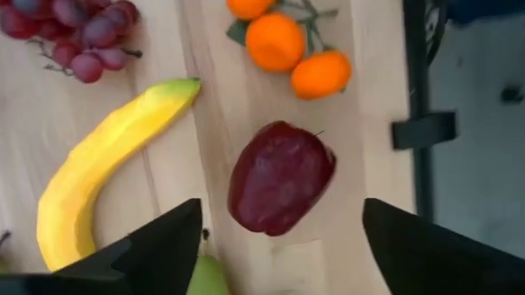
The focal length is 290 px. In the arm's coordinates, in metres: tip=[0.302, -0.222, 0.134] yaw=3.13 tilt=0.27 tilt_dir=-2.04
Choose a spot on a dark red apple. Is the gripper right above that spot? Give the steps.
Dark red apple: at (280, 178)
Spot straight below the gripper: (255, 176)
Offset right in the picture ≈ 0.015 m
Offset up in the picture ≈ -0.001 m
Picture right, in the arm's axes = (cos(yaw), sin(yaw)) = (cos(3.13), sin(3.13)) = (-1.000, 0.012)
Picture up, in the arm's axes = (-sin(yaw), cos(yaw)) = (-0.012, -1.000)
Move = offset right * picture right + offset up * picture up = 0.015 * (-1.000, 0.012) + (-0.001) * (-0.012, -1.000) = (-0.015, 0.001) m
New position = tip + move = (0.302, -0.222) + (-0.015, 0.001) = (0.287, -0.221) m
Length of the move = sqrt((-0.015)^2 + 0.001^2) = 0.015 m
Lined up (within 0.02 m)? 0.015 < 0.02, so yes
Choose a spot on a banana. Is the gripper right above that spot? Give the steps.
Banana: at (89, 170)
Spot straight below the gripper: (255, 176)
Offset right in the picture ≈ -0.117 m
Offset up in the picture ≈ 0.003 m
Picture right, in the arm's axes = (cos(yaw), sin(yaw)) = (cos(3.13), sin(3.13)) = (-1.000, 0.012)
Picture up, in the arm's axes = (-sin(yaw), cos(yaw)) = (-0.012, -1.000)
Move = offset right * picture right + offset up * picture up = -0.117 * (-1.000, 0.012) + 0.003 * (-0.012, -1.000) = (0.117, -0.004) m
New position = tip + move = (0.302, -0.222) + (0.117, -0.004) = (0.419, -0.226) m
Length of the move = sqrt(0.117^2 + (-0.004)^2) = 0.117 m
Lined up (within 0.02 m)? 0.117 >= 0.02, so no
